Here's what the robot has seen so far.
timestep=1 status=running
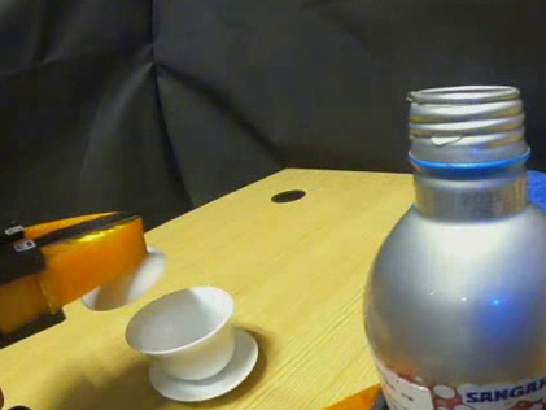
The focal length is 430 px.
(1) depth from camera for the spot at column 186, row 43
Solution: Roughly 67.5 centimetres.
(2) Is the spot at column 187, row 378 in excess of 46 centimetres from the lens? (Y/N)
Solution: N.
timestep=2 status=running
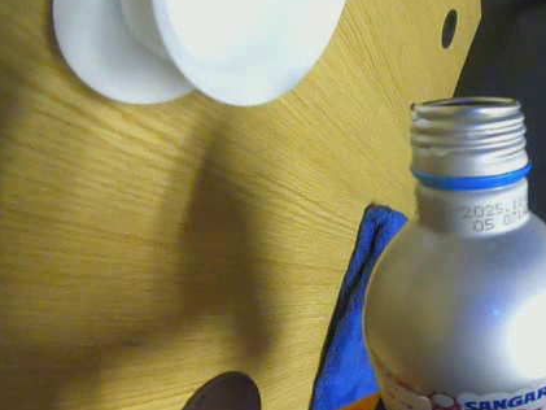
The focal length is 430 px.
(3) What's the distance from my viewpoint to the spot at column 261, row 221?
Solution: Roughly 20.9 centimetres.
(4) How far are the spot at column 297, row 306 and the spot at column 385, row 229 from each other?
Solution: Roughly 11.9 centimetres.
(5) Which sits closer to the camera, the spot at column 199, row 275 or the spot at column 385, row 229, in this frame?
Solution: The spot at column 199, row 275.
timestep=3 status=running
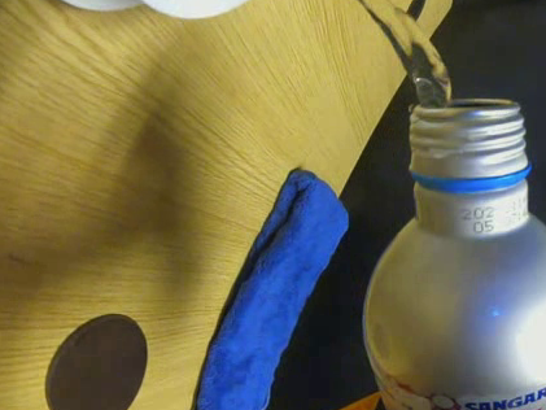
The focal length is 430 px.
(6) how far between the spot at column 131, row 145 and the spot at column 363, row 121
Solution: Roughly 29.6 centimetres.
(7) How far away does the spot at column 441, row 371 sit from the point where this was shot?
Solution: Roughly 7.5 centimetres.
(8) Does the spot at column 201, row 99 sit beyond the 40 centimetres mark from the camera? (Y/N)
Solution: N.
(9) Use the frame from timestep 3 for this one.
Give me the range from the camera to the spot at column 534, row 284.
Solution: Roughly 7.0 centimetres.
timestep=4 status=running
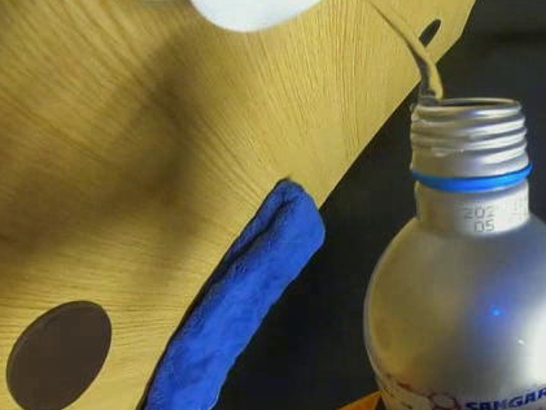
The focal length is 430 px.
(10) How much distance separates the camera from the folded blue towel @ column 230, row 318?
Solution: Roughly 33.3 centimetres.
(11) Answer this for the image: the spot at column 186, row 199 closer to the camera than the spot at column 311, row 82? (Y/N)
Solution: Y.
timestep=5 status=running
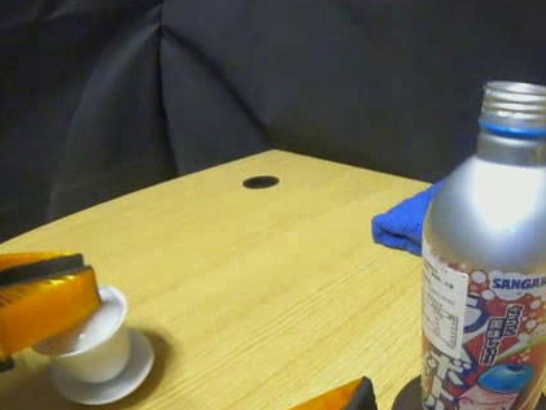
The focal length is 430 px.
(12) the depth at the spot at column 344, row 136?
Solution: Roughly 54.0 centimetres.
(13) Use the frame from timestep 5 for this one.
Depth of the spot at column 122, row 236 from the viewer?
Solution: Roughly 46.3 centimetres.
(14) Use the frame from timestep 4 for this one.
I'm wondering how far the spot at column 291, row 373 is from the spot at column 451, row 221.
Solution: Roughly 37.9 centimetres.
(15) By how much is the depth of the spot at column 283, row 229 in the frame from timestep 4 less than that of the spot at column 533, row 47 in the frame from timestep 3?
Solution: 8.3 centimetres.
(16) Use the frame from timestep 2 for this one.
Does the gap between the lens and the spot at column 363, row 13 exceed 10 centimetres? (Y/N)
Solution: Y.
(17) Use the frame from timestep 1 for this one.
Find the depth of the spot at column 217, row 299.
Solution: Roughly 25.9 centimetres.
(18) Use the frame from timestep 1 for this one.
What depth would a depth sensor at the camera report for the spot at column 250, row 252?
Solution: Roughly 40.0 centimetres.
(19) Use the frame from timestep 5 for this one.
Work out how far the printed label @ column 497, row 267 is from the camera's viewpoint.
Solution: Roughly 9.3 centimetres.
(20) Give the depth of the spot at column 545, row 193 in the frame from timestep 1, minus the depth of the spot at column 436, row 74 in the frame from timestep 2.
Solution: -7.8 centimetres.
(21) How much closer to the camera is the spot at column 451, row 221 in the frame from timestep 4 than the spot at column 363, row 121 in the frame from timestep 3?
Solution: 34.1 centimetres.
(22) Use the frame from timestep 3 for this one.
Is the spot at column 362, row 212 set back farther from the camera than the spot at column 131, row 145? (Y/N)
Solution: Y.
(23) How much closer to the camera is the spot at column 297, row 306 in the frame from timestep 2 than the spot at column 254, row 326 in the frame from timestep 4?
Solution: 13.2 centimetres.
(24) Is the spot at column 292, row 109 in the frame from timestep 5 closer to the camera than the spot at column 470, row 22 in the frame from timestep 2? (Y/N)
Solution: N.
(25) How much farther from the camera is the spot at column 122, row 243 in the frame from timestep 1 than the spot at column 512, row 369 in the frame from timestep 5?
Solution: 11.5 centimetres.
